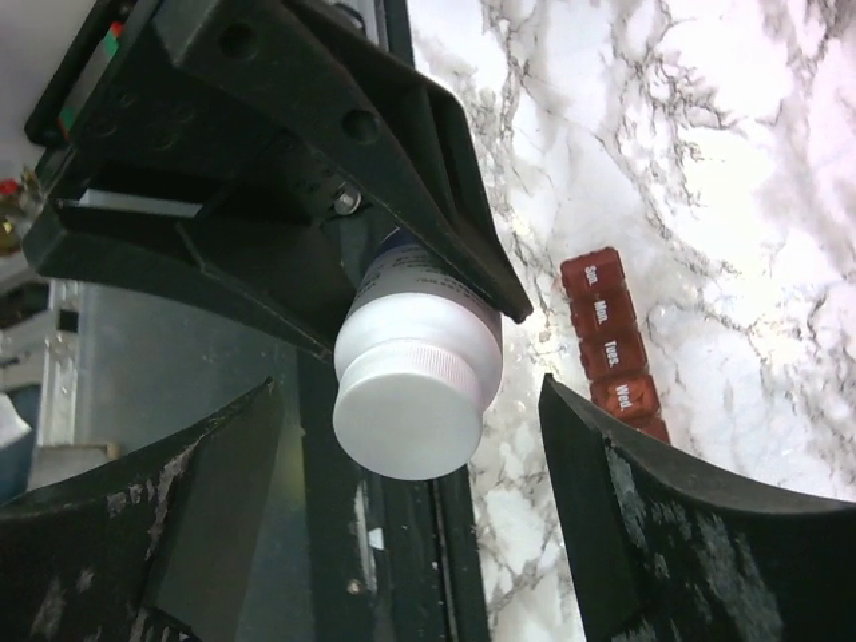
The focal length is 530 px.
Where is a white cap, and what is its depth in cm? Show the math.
Position in the image: (408, 408)
Edges: (335, 409), (482, 409)
Span in the image = 482 - 335 = 147 px
Real span ≈ 3.7 cm
Depth = focal length * real span / span in the image = 530 * 3.7 / 147 = 13.3 cm
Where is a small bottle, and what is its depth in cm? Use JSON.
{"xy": [417, 357], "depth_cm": 13.0}
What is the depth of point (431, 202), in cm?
14.2
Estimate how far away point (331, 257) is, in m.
0.21
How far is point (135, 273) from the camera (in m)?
0.15
